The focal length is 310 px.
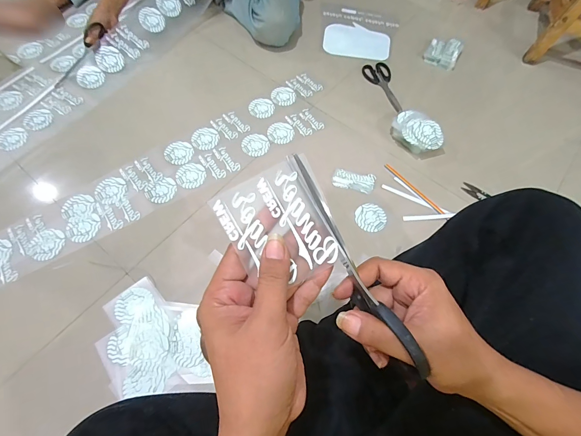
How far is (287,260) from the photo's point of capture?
0.23m

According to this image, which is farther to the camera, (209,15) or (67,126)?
(209,15)

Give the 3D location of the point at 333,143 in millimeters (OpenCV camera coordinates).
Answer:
(105, -184, 752)

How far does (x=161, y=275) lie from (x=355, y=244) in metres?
0.40

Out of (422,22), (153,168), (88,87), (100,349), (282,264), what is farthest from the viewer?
(422,22)

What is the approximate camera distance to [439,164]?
75.5 cm

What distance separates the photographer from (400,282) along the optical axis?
10.66 inches

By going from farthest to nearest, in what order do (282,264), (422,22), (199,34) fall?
(422,22) > (199,34) > (282,264)

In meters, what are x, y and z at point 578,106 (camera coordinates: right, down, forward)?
(0.807, -0.312, 0.856)

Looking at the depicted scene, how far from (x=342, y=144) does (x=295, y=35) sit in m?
0.41

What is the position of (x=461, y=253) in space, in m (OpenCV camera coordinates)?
(0.215, 0.045, 0.385)

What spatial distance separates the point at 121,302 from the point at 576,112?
1233 millimetres

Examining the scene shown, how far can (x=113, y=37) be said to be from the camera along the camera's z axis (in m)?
0.83

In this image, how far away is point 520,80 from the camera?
93.1cm

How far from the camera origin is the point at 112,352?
53.7cm

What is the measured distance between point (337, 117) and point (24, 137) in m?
0.77

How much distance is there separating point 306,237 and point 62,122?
0.82 m

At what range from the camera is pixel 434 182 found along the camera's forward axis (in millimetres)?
725

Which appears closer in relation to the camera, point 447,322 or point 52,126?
point 447,322

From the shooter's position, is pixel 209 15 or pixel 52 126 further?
pixel 209 15

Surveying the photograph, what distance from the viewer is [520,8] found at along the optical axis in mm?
1016

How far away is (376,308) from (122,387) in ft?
1.61

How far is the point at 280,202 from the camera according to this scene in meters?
0.24
